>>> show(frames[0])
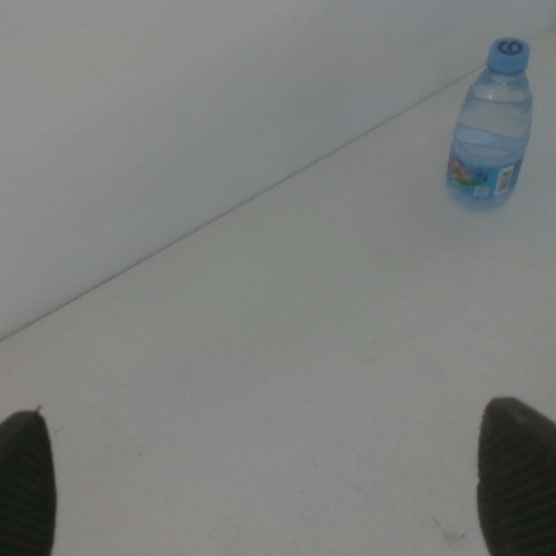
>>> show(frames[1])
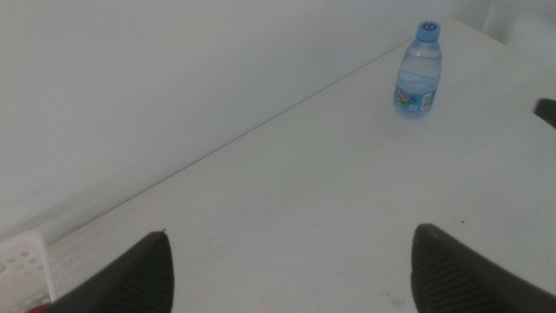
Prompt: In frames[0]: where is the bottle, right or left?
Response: Right

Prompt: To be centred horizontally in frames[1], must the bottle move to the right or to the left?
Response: Left

